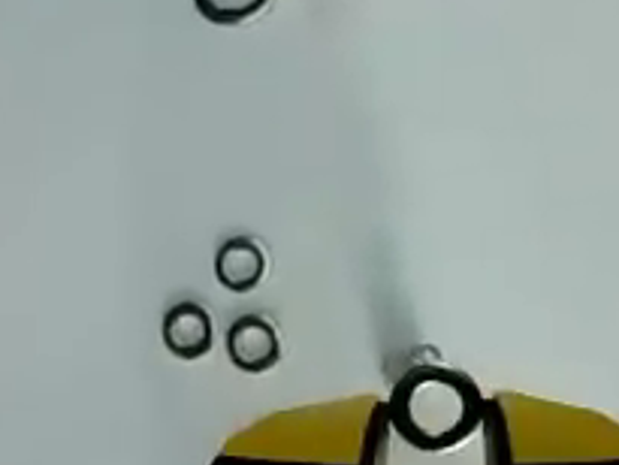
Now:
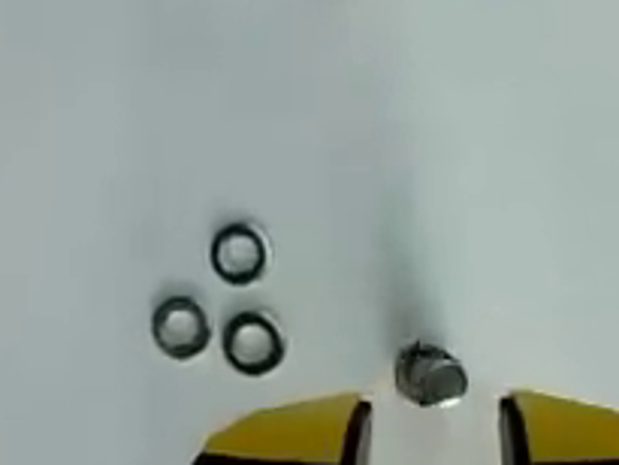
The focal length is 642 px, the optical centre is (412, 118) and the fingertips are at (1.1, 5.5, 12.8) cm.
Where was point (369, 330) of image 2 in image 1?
[360, 332]
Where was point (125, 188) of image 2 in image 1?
[136, 207]
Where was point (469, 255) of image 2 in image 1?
[449, 266]
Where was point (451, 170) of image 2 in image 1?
[431, 191]
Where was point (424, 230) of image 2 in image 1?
[409, 245]
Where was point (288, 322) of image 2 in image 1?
[285, 324]
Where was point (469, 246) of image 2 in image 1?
[449, 258]
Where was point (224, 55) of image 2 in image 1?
[223, 89]
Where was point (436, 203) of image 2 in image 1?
[418, 220]
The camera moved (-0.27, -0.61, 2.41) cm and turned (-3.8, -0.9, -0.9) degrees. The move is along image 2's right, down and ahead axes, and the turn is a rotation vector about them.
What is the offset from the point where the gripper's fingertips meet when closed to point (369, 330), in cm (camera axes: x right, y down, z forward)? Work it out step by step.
Same point in image 1: (360, 332)
Lens distortion: small
With the camera's turn undone = (360, 332) rotated by (3.8, 0.9, 0.9) degrees = (368, 285)
Disparity in y = 285 - 330 = -45 px
Pixels from centre = 285 - 118 = 167 px
Depth = (focal length × move down - pixels from centre × move ahead) / disparity = (642 × (-0.61) - 167 × 2.41) / (-45) = (-391.62 - 402.47) / (-45) = -794.09 / (-45) = 17.6 cm
Right of the camera ≈ -1.2 cm
Down from the camera ≈ 6.1 cm
From the fingertips = (right, down, depth) - fingertips = (-1.2, 6.1, 17.6) - (1.1, 5.5, 12.8) = (-2.3, 0.6, 4.8) cm
Between the fingers? no
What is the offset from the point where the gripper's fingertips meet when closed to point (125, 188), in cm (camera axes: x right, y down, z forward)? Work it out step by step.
Same point in image 1: (136, 207)
Lens distortion: too large to triangulate
Estimated depth ≈ 19.1 cm
Right of the camera ≈ -9.2 cm
Down from the camera ≈ 2.3 cm
From the fingertips = (right, down, depth) - fingertips = (-9.2, 2.3, 19.1) - (1.1, 5.5, 12.8) = (-10.3, -3.2, 6.3) cm
Between the fingers? no
